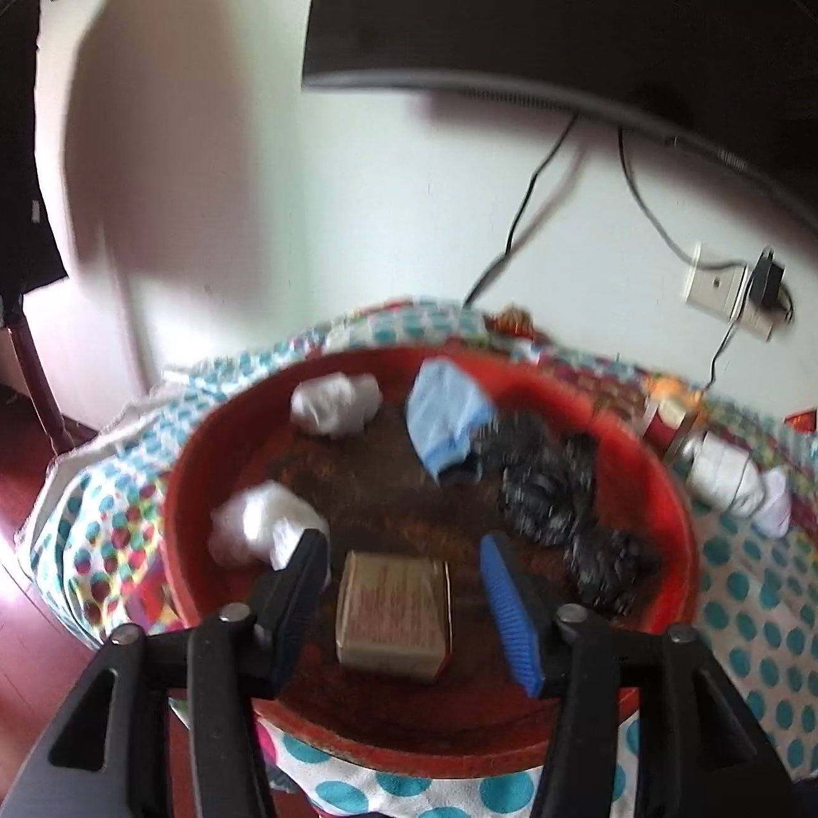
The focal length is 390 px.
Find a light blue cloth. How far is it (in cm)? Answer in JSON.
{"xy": [446, 407], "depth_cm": 28.2}
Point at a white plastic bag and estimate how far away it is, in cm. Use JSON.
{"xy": [334, 404], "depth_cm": 28.0}
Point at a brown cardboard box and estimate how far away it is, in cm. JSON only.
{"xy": [394, 611], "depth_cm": 14.1}
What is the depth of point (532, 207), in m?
0.414
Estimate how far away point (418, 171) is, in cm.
42.3
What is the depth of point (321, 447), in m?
0.287
